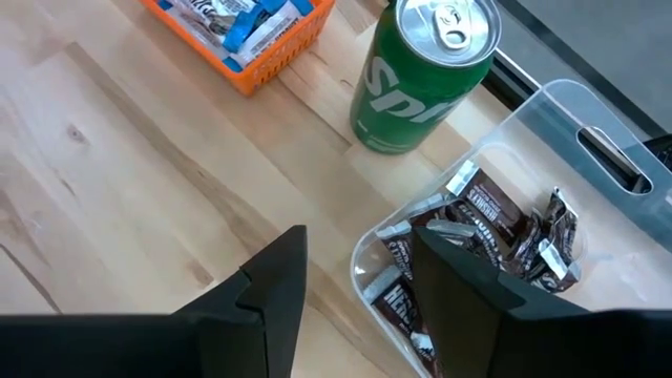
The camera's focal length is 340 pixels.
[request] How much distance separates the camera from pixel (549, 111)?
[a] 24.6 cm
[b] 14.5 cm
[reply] a
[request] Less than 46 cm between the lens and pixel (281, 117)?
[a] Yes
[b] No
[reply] a
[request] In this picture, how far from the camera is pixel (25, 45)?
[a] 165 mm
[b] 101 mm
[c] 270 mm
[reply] c
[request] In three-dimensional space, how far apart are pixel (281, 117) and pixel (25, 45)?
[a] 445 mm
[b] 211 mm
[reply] b
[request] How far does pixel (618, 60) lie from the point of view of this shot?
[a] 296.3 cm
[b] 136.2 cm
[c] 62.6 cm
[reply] b
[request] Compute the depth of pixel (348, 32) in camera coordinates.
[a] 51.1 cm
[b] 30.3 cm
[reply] b
